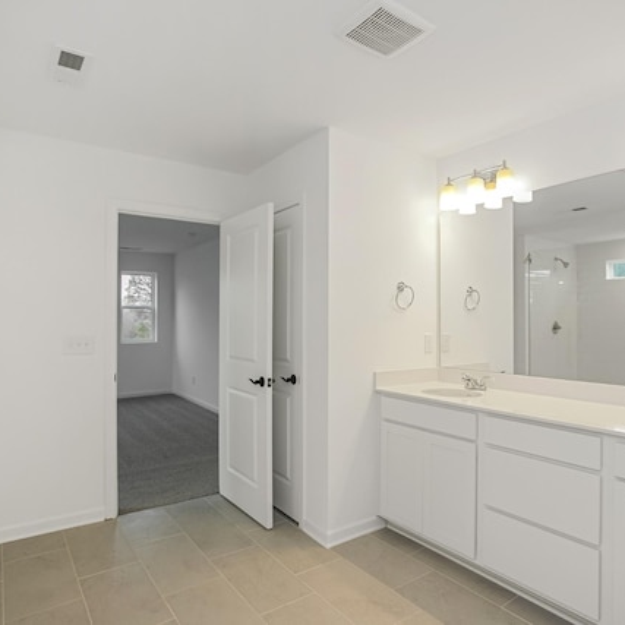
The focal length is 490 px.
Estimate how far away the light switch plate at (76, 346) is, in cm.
305.3
